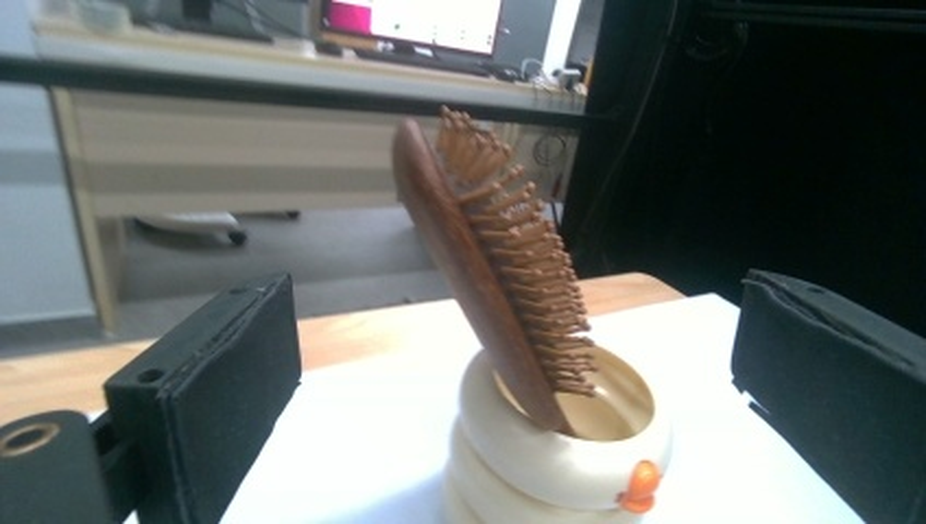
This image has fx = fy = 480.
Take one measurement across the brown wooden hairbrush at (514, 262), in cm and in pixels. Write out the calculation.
Real size ≈ 3.8 cm
Opposite edges: (454, 294), (561, 239)
Size in the image = sqrt((561 - 454)^2 + (294 - 239)^2) = 120 px
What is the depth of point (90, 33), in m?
0.962
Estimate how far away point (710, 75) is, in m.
1.316
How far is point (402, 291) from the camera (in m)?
1.680
